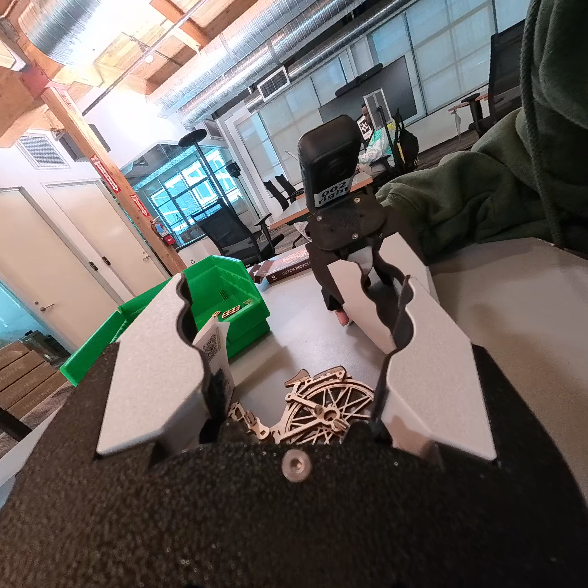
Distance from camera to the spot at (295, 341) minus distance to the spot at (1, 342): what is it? Something like -259.8 centimeters.
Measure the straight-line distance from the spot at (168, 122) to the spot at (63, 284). About 334.3 centimeters.
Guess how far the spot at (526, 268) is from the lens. 22.2 centimeters, roughly.
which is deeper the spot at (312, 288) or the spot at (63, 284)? I'd go with the spot at (63, 284).
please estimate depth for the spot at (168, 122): Somewhere near 454.3 centimeters.
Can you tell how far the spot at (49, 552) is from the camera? About 4.2 centimeters from the camera.
